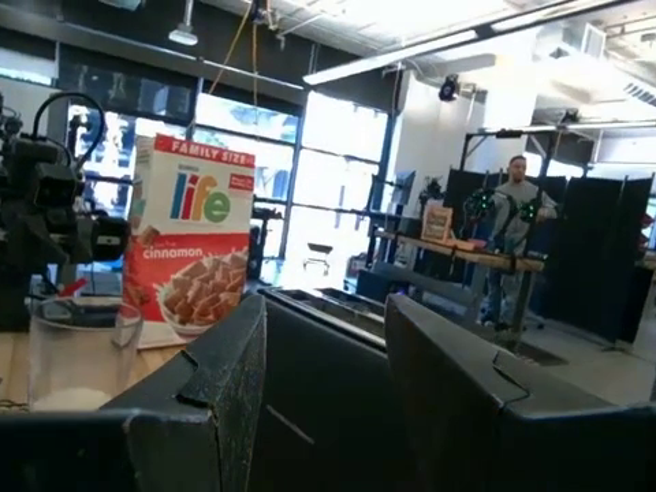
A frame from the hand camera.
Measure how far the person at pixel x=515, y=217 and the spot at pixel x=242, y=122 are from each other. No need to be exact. 128 inches
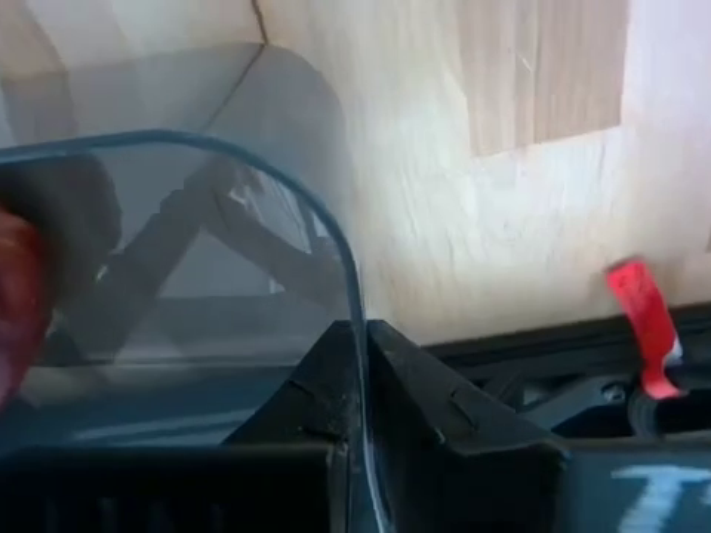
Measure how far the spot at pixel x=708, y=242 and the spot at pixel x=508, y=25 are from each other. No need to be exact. 4 inches
